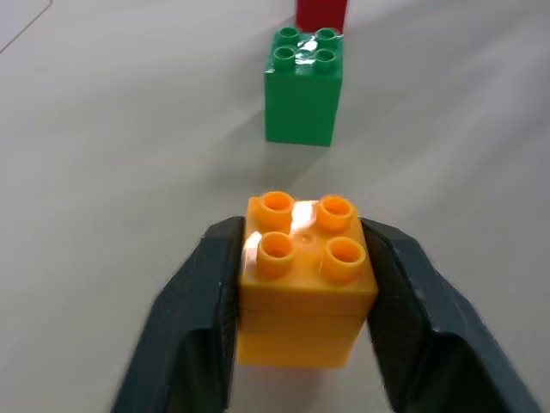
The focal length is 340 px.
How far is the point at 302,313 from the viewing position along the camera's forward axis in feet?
0.271

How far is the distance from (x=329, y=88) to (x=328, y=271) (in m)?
0.093

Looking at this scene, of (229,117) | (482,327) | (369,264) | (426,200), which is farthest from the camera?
(229,117)

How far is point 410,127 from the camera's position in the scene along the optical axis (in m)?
0.169

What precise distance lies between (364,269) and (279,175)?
0.083m

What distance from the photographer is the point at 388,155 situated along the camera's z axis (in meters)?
0.158

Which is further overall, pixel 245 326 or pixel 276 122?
pixel 276 122

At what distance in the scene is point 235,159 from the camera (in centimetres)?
16.3

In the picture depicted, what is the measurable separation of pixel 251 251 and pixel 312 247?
15 millimetres

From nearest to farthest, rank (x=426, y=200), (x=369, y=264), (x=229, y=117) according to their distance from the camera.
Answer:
(x=369, y=264) → (x=426, y=200) → (x=229, y=117)

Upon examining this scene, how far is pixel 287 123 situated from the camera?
0.159 meters

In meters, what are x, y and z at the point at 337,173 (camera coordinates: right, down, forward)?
(0.028, -0.016, 0.155)

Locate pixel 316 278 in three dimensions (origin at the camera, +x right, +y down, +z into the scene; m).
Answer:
(0.010, 0.016, 0.079)

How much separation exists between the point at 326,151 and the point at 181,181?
0.069 meters

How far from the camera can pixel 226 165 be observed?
0.160 m

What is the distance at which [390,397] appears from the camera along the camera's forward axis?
0.073 m

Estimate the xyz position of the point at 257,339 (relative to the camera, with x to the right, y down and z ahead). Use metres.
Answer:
(-0.005, 0.036, 0.091)

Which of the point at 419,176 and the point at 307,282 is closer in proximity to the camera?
the point at 307,282

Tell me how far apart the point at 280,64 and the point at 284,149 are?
0.133ft

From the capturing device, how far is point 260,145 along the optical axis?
16.8 centimetres

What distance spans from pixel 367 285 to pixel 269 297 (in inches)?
0.90

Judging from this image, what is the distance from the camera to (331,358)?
0.097 metres
